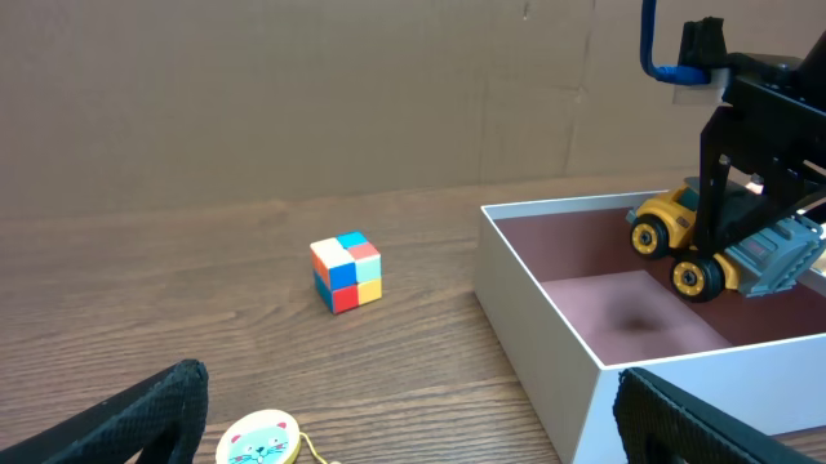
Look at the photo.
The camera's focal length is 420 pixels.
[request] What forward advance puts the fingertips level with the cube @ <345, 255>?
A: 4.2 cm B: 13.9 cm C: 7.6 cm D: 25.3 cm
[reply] D
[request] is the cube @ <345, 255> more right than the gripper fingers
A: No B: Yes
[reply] A
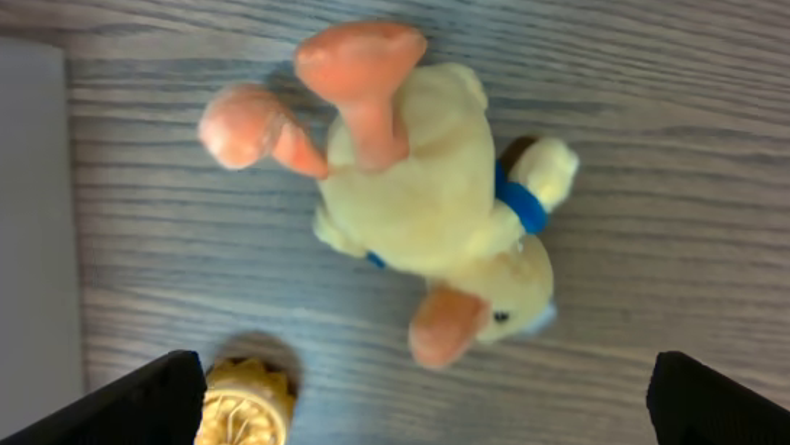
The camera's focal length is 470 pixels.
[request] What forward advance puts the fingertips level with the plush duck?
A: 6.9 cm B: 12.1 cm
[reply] A
